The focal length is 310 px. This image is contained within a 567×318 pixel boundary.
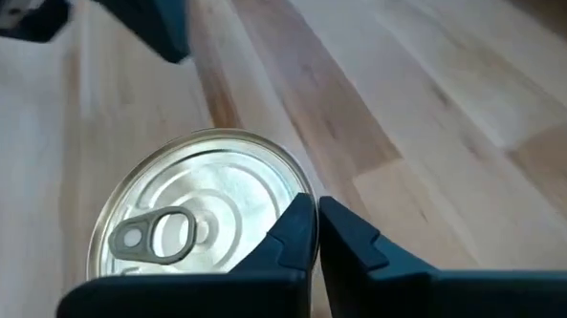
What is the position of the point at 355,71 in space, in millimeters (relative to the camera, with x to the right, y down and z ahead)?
(44, -54, 190)

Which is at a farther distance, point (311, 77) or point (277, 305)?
point (311, 77)

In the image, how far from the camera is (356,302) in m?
0.063

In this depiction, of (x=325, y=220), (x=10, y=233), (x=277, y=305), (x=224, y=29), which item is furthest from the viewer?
(x=224, y=29)

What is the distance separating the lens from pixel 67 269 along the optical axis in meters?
0.157

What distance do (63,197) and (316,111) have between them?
0.153 meters

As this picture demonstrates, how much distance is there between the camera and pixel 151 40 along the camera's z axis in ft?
0.453

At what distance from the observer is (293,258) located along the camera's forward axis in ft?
0.209

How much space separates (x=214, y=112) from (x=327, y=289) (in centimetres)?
13.5

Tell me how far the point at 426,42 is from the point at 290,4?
4.14 inches

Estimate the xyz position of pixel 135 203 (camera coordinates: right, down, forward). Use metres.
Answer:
(-0.059, 0.018, 0.125)

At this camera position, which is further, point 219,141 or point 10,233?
point 10,233

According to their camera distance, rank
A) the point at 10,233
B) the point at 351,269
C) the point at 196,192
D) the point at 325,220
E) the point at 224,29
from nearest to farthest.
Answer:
1. the point at 351,269
2. the point at 325,220
3. the point at 196,192
4. the point at 10,233
5. the point at 224,29

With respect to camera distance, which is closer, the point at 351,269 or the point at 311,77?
the point at 351,269

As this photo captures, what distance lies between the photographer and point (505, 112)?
0.159 metres

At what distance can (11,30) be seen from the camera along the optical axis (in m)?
0.177

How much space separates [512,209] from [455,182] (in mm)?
25

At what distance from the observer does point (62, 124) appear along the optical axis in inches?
8.27

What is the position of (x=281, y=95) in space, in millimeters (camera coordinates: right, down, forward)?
(-1, -39, 190)

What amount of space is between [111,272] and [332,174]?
0.104 m

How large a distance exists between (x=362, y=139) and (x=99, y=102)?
178 mm

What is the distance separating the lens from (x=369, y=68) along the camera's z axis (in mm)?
189

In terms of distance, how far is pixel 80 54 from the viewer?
24.6 cm
